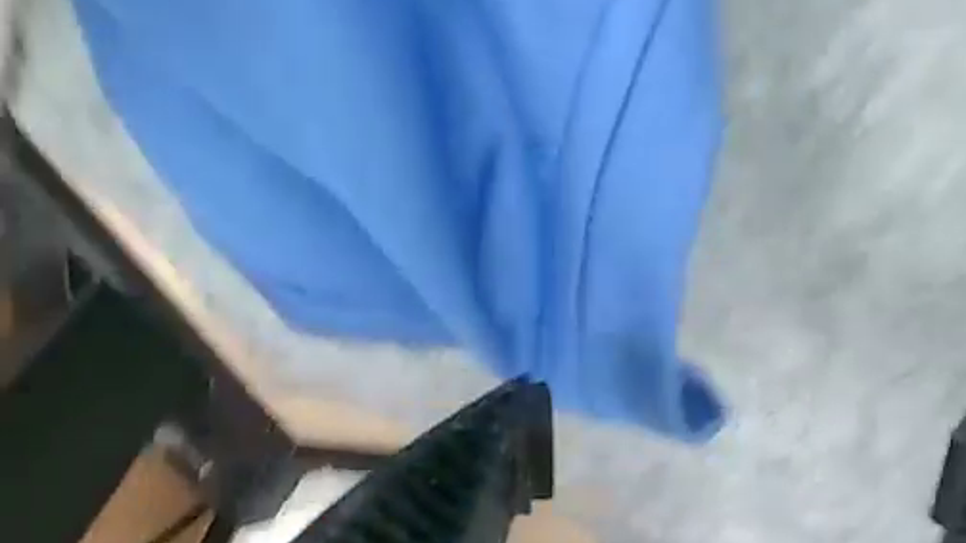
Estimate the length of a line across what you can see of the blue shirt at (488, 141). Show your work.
Physical size ≈ 12.5 cm
Endpoints: (137, 141), (717, 141)
Size in the image = 717 − 137 = 580 px
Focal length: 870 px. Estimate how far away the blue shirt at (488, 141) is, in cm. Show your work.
Distance = focal length × physical size / size in the image = 870 × 12.5 / 580 = 18.8 cm
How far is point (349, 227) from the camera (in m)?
0.201
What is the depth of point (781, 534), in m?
0.254
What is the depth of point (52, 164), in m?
0.202
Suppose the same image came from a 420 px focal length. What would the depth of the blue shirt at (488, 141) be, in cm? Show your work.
Distance = focal length × physical size / size in the image = 420 × 12.5 / 580 = 9.1 cm
